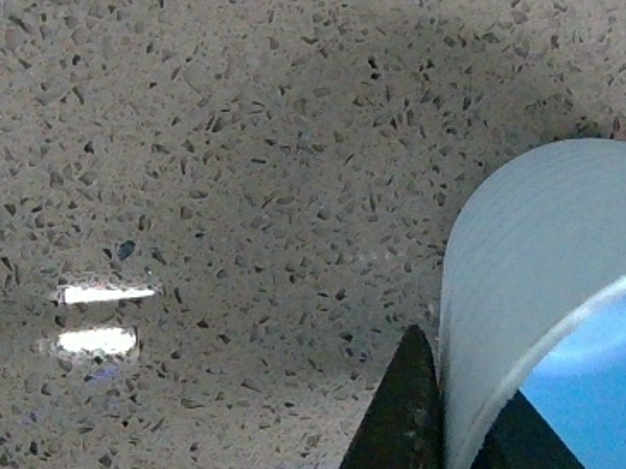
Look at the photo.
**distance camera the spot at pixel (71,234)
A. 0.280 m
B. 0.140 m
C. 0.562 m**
B

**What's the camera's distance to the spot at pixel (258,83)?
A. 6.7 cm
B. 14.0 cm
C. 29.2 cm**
B

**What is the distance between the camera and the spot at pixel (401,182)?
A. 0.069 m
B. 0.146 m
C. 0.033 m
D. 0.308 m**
B

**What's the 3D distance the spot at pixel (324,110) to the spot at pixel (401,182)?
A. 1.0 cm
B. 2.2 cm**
B

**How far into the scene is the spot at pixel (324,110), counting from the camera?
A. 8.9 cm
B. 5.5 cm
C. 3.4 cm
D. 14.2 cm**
D

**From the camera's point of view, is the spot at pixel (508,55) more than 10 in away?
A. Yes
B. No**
B

